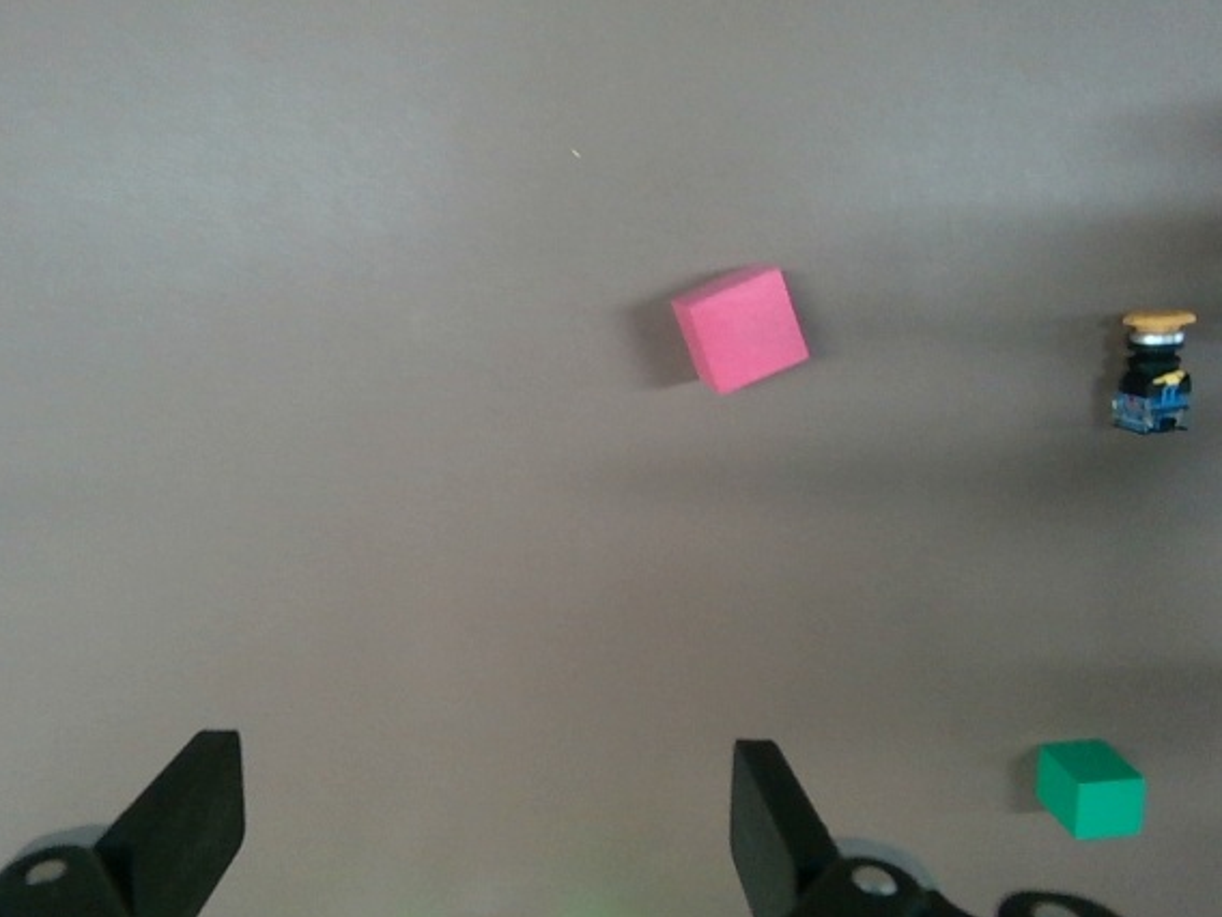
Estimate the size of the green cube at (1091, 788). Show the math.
Real size ≈ 7.1 cm
Opposite edges: (1091, 741), (1091, 838)
Apparent size = 838 - 741 = 97 px
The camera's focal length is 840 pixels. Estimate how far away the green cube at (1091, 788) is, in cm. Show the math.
Depth = focal length * real size / apparent size = 840 * 7.1 / 97 = 61.5 cm
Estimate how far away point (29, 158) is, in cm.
53.0
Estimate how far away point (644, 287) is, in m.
0.56
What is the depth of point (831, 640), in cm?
62.8
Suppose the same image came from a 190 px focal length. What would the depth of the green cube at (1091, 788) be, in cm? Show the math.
Depth = focal length * real size / apparent size = 190 * 7.1 / 97 = 13.9 cm
